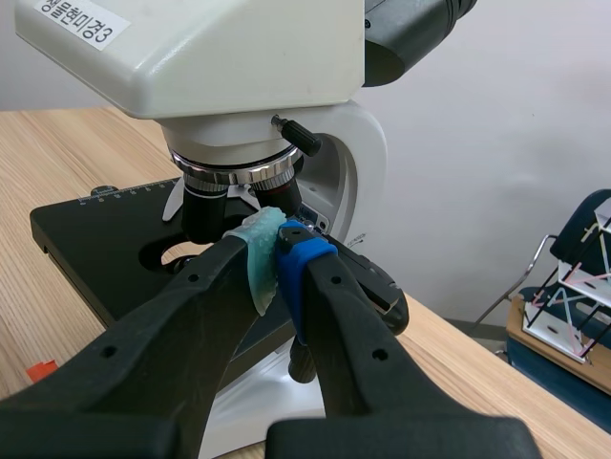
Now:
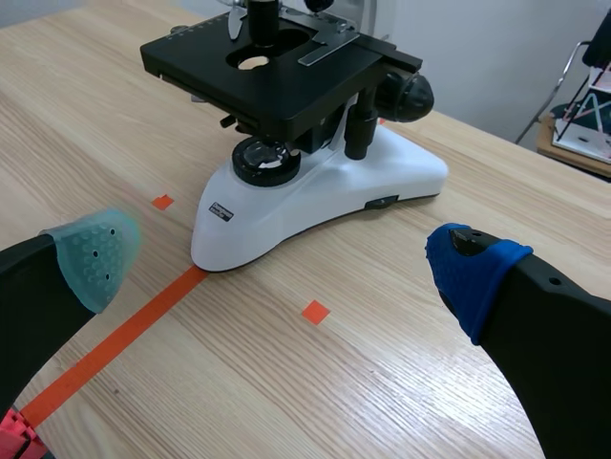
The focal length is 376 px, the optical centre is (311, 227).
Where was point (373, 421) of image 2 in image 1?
out of view
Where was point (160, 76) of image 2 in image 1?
[47, 254]
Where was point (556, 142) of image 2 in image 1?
[526, 328]
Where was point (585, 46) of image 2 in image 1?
[553, 239]
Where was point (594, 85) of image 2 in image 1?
[563, 281]
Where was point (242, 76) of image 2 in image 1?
[149, 287]
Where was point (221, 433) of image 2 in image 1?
out of view
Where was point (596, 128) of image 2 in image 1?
[565, 321]
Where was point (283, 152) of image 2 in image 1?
hidden
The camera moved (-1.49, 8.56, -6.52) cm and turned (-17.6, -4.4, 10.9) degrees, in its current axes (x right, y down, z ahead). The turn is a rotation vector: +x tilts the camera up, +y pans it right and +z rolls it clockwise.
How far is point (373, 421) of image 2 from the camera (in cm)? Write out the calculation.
In image 1: out of view, so can't triangulate
Depth ≈ 29.0 cm
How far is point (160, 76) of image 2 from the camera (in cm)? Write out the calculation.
In image 1: (47, 254)
Lens distortion: small
Corrected for the turn = (47, 254) rotated by (17.6, 4.4, -10.9) degrees = (85, 185)
Shift in y = 185 - 76 = 109 px
Pixels from centre = 185 - 227 = -42 px
Depth = (focal length * move down - pixels from centre * move ahead) / shift = (376 * 8.56 - (-42) * (-6.52)) / 109 = (3218.56 - 273.84) / 109 = 2944.72 / 109 = 27.0 cm
